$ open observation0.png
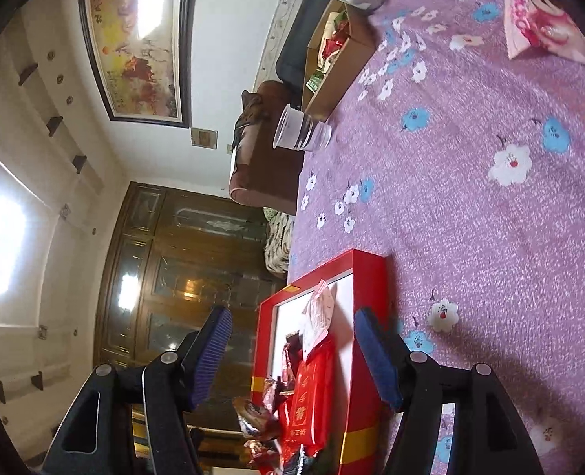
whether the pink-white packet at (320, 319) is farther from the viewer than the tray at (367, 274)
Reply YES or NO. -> YES
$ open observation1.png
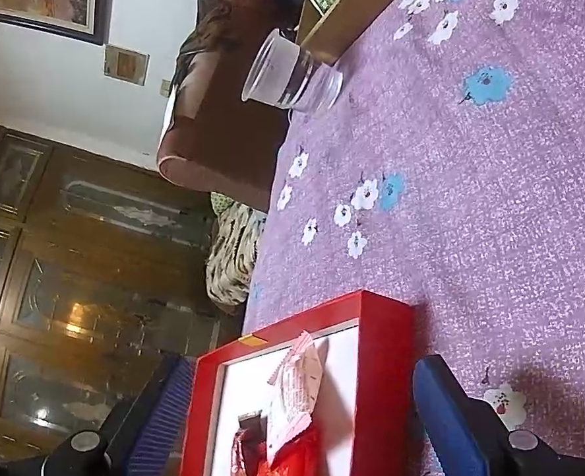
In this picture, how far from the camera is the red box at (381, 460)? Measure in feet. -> 0.5 feet
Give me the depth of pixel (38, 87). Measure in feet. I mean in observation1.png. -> 8.2 feet
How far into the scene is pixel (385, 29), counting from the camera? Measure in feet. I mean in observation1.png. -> 1.0 feet
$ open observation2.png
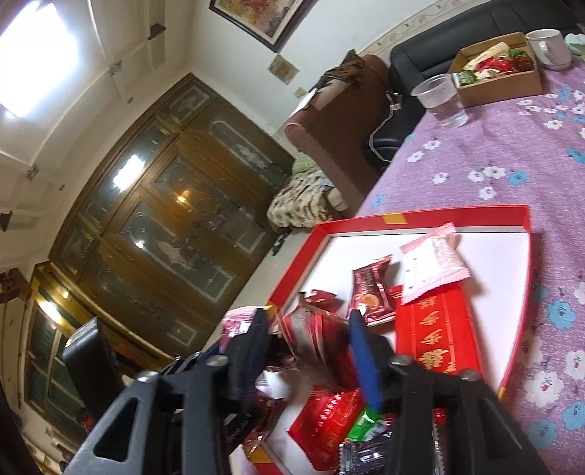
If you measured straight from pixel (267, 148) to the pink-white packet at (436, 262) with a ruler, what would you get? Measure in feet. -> 11.1 feet
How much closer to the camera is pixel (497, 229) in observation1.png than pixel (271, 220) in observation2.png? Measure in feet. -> 8.8 feet
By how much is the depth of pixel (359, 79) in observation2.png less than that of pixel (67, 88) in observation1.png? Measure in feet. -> 4.4 feet
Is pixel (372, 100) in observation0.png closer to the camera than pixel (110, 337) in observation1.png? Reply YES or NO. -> YES
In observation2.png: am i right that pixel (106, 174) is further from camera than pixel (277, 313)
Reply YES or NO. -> YES
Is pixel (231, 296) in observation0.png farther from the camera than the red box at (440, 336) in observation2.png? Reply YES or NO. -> YES
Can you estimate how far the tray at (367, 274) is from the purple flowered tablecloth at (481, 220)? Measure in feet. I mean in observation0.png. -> 0.3 feet
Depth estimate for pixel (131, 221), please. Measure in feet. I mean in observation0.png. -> 9.6 feet
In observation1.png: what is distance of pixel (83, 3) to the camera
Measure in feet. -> 5.8 feet
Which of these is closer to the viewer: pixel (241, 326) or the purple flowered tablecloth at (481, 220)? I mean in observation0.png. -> the purple flowered tablecloth at (481, 220)
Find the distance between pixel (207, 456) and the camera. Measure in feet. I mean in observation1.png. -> 1.1 feet
